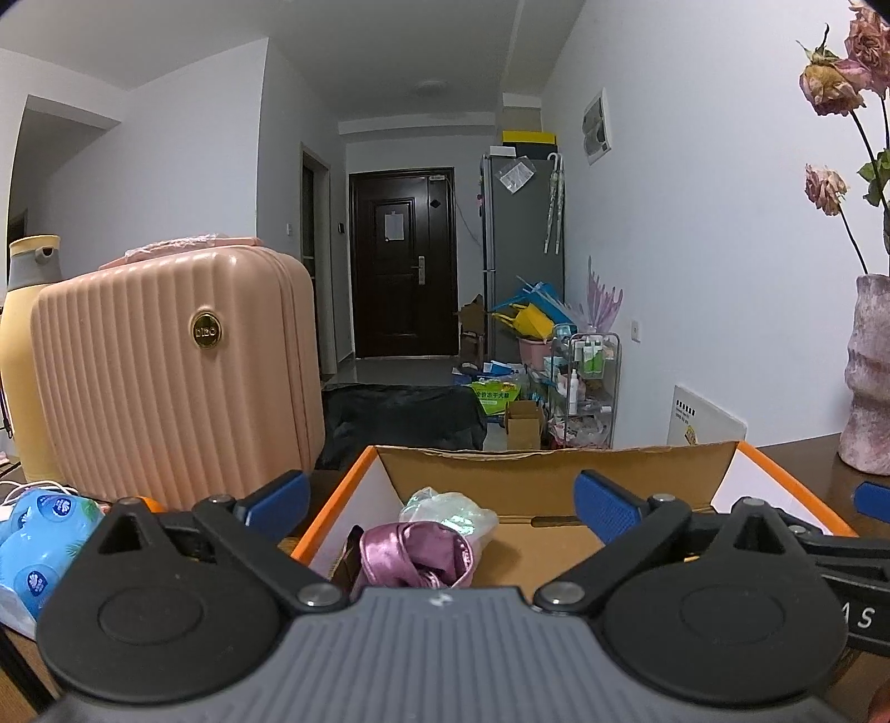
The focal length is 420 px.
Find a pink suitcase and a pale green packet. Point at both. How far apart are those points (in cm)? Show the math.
Pink suitcase: pixel (167, 377), depth ≈ 27.5 cm
Pale green packet: pixel (450, 505), depth ≈ 27.0 cm
Difference across the image ≈ 23.7 cm
Depth difference = 27.5 − 27.0 = 0.5 cm
Distance = √(difference across the image² + depth difference²) = √(23.7² + 0.5²) = 23.7 cm
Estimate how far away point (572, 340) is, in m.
1.892
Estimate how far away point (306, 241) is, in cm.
341.1
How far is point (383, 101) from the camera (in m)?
3.473
